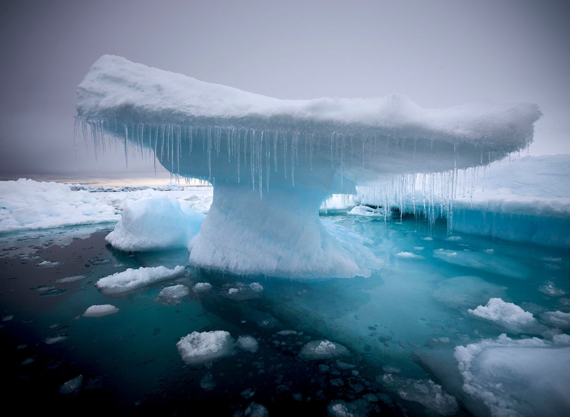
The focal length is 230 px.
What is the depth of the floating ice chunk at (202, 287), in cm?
364.3
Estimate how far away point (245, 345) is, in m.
2.336
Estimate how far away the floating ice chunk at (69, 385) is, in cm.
175.9
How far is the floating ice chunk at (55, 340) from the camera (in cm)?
235.2
